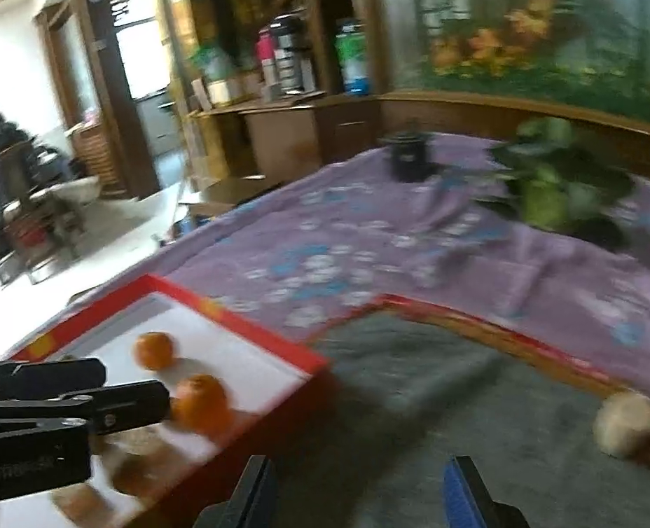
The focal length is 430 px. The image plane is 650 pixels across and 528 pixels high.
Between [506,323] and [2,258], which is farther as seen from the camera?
[2,258]

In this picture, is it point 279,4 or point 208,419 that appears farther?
point 279,4

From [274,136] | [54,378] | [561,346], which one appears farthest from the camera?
[274,136]

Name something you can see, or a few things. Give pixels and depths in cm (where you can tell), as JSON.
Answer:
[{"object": "grey mat", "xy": [420, 393], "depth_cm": 24.3}, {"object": "pale round fruit", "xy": [627, 421], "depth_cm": 16.9}, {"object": "red-rimmed white tray", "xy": [245, 442], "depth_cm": 20.4}, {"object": "person", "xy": [0, 141]}]

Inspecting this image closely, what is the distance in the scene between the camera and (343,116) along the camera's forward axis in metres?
1.564

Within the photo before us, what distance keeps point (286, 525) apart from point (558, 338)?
0.710 ft

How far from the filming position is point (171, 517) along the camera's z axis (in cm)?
17.6

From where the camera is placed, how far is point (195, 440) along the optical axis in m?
0.232

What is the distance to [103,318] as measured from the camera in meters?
0.386

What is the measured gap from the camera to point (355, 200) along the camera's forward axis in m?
0.543

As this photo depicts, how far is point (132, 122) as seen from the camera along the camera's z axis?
344.9 cm

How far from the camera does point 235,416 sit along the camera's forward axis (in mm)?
247

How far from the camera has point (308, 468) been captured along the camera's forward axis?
210 millimetres

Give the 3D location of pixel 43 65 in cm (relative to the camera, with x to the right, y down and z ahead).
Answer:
(-302.7, -236.3, 364.7)

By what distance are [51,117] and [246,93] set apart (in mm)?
3317

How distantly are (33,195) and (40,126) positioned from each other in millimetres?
1936

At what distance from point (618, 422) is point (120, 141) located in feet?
13.061

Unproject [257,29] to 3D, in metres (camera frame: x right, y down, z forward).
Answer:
(-0.359, -1.242, 2.007)
